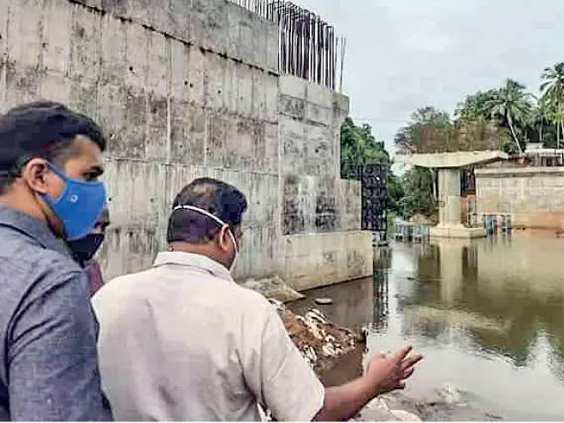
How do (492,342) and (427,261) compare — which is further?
(427,261)

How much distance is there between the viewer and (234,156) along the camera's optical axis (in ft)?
30.9

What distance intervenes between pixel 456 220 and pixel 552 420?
2554cm

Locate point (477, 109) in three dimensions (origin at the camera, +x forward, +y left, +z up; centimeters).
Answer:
(4631, -1595, 836)

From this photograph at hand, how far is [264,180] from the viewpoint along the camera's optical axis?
32.9ft

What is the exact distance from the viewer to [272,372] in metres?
1.51

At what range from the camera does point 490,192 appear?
3769 cm

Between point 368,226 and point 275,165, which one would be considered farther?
point 368,226

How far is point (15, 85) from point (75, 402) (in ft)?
20.0

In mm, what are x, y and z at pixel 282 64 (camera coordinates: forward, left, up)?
(11853, -17, 3088)

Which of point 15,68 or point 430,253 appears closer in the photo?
point 15,68

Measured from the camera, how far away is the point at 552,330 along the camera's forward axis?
8862 millimetres

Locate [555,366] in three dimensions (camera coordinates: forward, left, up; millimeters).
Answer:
(7116, -3433, -1936)

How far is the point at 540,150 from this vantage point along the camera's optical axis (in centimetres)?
3770

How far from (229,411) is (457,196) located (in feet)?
98.0

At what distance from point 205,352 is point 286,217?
9531mm

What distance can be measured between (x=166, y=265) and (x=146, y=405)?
16.0 inches

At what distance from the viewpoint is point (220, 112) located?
360 inches

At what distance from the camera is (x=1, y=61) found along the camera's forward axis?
616 cm

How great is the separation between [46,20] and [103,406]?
6477mm

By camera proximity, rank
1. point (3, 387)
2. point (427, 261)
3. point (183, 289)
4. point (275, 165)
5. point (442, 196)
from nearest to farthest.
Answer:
point (3, 387)
point (183, 289)
point (275, 165)
point (427, 261)
point (442, 196)

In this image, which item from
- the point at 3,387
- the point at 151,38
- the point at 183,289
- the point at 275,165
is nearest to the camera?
the point at 3,387

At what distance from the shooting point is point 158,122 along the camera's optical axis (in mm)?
8068
